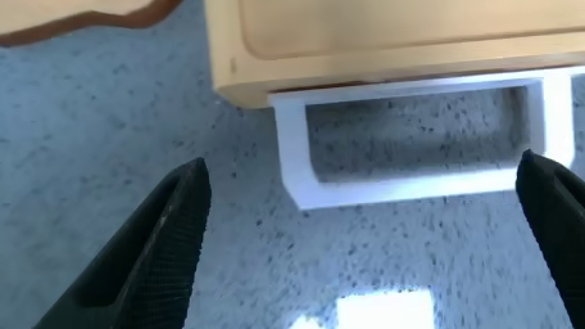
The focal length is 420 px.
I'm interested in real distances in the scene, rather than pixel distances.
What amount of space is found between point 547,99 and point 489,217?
78 mm

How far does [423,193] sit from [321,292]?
3.55 inches

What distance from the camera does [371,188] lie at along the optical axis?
0.657 ft

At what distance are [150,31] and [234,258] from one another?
14.0cm

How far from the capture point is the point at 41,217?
0.838ft

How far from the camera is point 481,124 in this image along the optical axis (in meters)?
0.237

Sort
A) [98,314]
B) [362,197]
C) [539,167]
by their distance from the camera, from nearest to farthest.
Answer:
[98,314] < [539,167] < [362,197]

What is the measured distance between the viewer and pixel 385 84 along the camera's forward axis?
18.2 cm

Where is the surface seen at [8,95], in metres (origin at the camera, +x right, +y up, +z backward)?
(-0.164, 0.039, -0.257)

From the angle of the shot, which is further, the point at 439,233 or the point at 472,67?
the point at 439,233

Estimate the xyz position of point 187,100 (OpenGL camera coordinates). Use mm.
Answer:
(-60, 37, -250)

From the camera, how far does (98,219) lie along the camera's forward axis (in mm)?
253

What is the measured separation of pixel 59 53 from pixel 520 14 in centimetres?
24.5

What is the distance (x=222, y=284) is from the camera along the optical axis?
0.248 metres

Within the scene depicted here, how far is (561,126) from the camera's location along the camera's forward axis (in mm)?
193

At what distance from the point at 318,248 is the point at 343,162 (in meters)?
0.053

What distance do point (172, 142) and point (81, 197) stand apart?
0.206 ft

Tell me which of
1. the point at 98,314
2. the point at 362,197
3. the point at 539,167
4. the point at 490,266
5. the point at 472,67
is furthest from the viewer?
the point at 490,266

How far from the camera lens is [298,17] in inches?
6.74

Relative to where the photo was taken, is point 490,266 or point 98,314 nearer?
point 98,314

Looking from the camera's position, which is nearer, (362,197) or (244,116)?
(362,197)

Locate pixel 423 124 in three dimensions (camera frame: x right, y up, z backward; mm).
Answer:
(78, 24, -239)

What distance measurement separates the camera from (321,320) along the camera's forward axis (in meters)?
0.244
